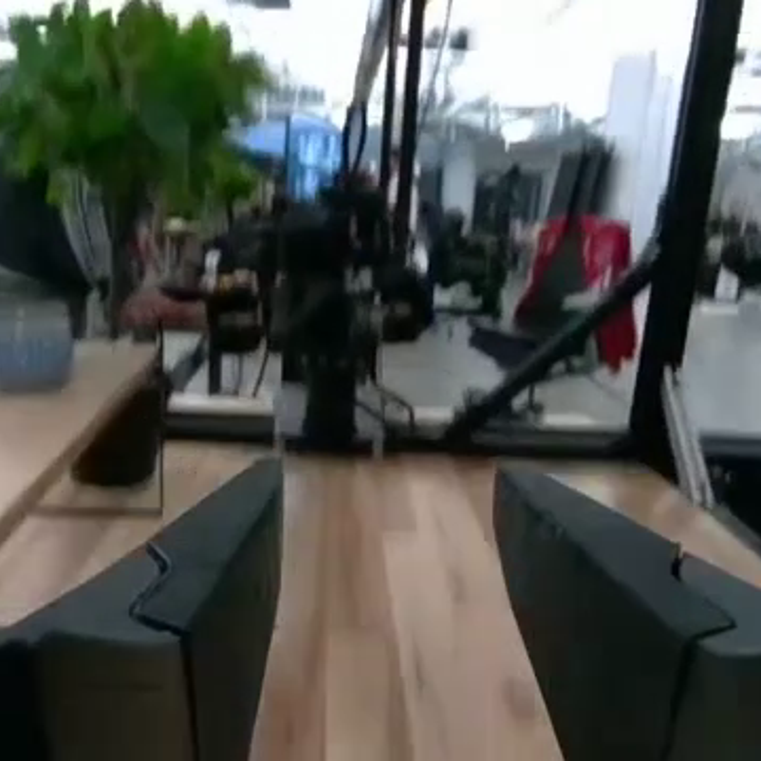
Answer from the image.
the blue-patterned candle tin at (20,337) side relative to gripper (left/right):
left
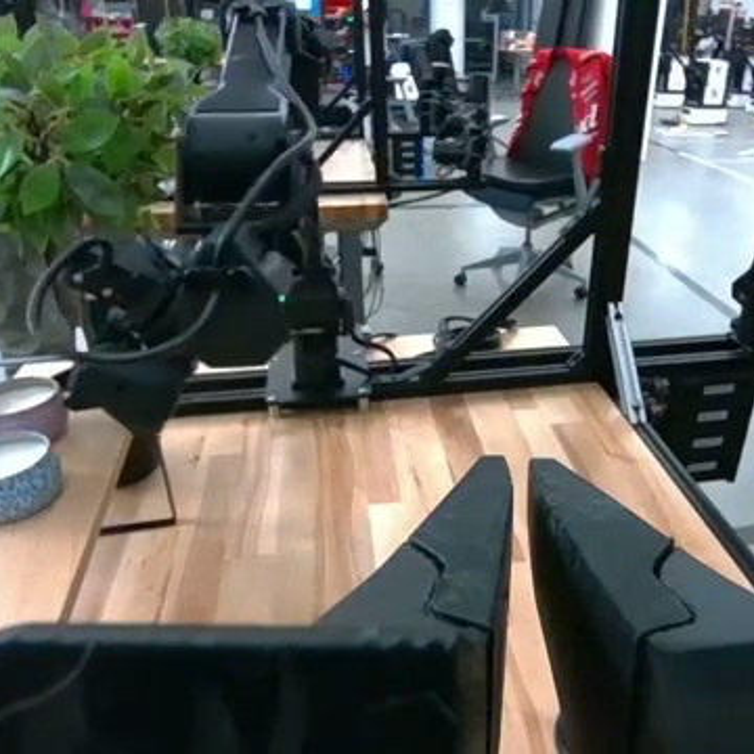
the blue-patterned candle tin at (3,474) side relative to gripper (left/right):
left
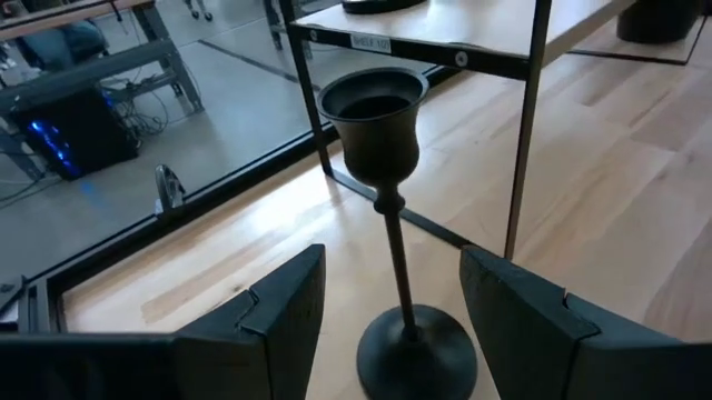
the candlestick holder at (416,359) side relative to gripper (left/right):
right
